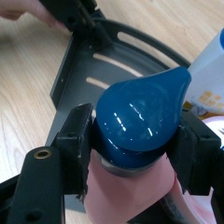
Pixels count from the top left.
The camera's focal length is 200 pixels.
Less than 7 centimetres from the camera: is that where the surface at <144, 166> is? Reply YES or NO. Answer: NO.
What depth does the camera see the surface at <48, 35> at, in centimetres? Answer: 29 centimetres.
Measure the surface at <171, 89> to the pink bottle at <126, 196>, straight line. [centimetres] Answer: 7 centimetres.
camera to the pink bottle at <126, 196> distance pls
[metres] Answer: 0.12 metres.
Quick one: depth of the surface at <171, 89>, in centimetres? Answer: 9 centimetres.
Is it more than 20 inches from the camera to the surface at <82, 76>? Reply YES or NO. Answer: NO.
